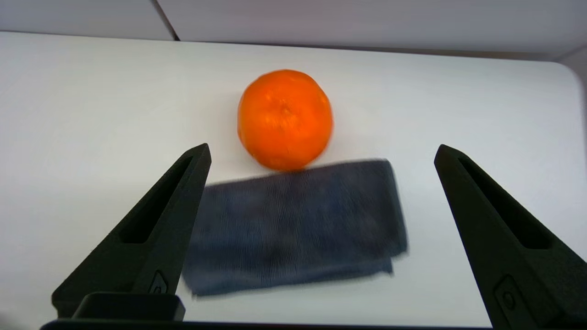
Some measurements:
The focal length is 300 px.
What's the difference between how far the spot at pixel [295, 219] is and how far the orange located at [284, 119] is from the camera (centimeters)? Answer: The offset in depth of the spot at pixel [295, 219] relative to the orange located at [284, 119] is 3.4 centimeters.
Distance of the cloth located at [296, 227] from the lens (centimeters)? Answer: The range from the camera to the cloth located at [296, 227] is 24.5 centimeters.
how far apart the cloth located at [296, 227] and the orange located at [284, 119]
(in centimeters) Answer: The real-world distance between the cloth located at [296, 227] and the orange located at [284, 119] is approximately 9.0 centimeters.
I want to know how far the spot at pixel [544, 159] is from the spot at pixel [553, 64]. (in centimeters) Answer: The distance separating the spot at pixel [544, 159] and the spot at pixel [553, 64] is roughly 11.0 centimeters.
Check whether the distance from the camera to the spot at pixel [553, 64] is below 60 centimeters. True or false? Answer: True
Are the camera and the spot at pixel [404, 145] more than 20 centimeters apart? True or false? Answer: True
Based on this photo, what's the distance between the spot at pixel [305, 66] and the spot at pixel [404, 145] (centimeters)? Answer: Taking depth into account, the spot at pixel [305, 66] and the spot at pixel [404, 145] are 12.5 centimeters apart.
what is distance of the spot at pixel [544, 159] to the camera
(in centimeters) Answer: The z-distance from the camera to the spot at pixel [544, 159] is 30.7 centimeters.
